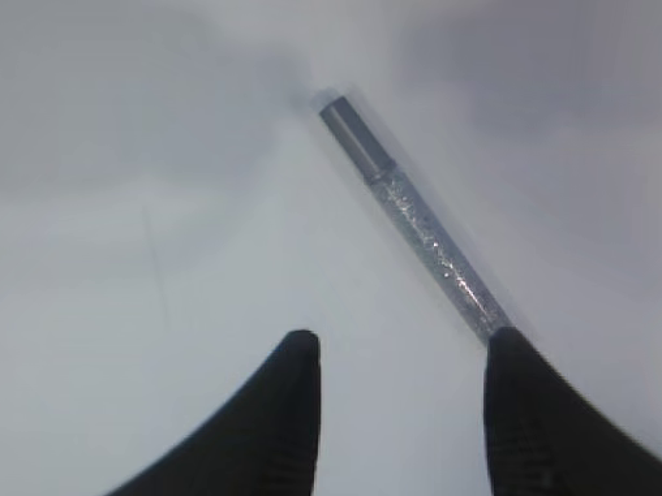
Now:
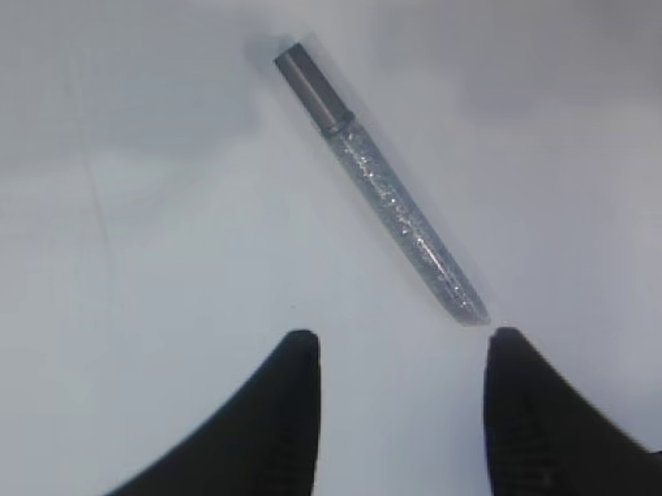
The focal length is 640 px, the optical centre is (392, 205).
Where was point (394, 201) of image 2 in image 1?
[436, 245]
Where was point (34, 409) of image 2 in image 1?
[92, 452]
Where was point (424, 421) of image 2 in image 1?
[469, 464]
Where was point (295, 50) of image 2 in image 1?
[339, 102]
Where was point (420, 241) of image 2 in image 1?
[462, 284]
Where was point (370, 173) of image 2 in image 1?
[413, 218]
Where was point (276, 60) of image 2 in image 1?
[321, 113]
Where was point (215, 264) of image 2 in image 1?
[264, 309]
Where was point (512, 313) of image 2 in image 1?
[556, 354]
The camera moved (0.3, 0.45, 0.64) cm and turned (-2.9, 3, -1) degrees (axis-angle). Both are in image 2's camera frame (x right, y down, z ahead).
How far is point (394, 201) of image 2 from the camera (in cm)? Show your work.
Same point in image 1: (436, 245)
Lens distortion: small
With the camera's turn undone = (436, 245) rotated by (2.9, -3, 1) degrees = (402, 213)
Shift in y = 213 − 201 = 12 px
Pixels from centre = 213 − 205 = 8 px
Depth = (focal length × move down − pixels from centre × move ahead) ÷ shift = (640 × 0.45 − 8 × 0.64) ÷ 12 = (288 − 5.12) ÷ 12 = 282.88 ÷ 12 = 23.6 cm
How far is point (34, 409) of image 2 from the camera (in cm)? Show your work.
Same point in image 1: (92, 452)
Lens distortion: small
With the camera's turn undone = (92, 452) rotated by (2.9, -3, 1) degrees = (52, 416)
Shift in x = 52 − 34 = 18 px
Pixels from centre = 52 − 392 = -340 px
Depth = (focal length × move right − pixels from centre × move ahead) ÷ shift = (640 × 0.3 − (-340) × 0.64) ÷ 18 = (192 − (-217.6)) ÷ 18 = 409.6 ÷ 18 = 22.8 cm
